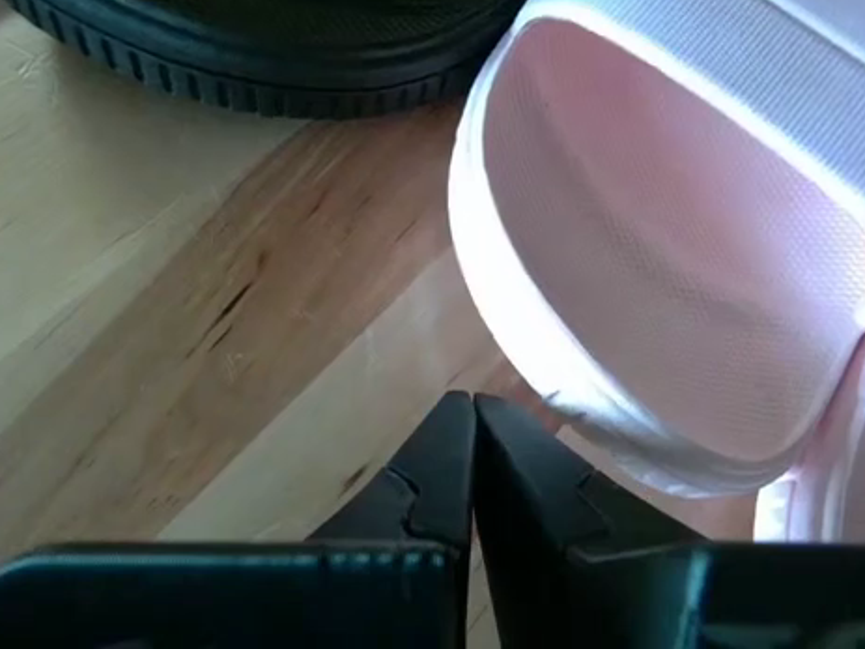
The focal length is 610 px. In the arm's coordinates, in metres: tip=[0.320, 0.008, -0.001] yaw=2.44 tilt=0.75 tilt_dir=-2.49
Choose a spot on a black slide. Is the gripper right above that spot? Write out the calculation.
Black slide: pixel (273, 32)
Where the gripper would land: (462, 437)
Offset right in the image: about -0.042 m
Offset up in the image: about 0.069 m
Image right, in the arm's axes = (cos(yaw), sin(yaw)) = (cos(2.44), sin(2.44)) = (-0.764, 0.645)
Image up, in the arm's axes = (-sin(yaw), cos(yaw)) = (-0.645, -0.764)
Move = offset right * image right + offset up * image up = -0.042 * (-0.764, 0.645) + 0.069 * (-0.645, -0.764) = (-0.012, -0.080) m
New position = tip + move = (0.320, 0.008) + (-0.012, -0.080) = (0.308, -0.072) m
Length of the move = sqrt((-0.012)^2 + (-0.080)^2) = 0.081 m
Lined up (within 0.02 m)? 0.081 >= 0.02, so no
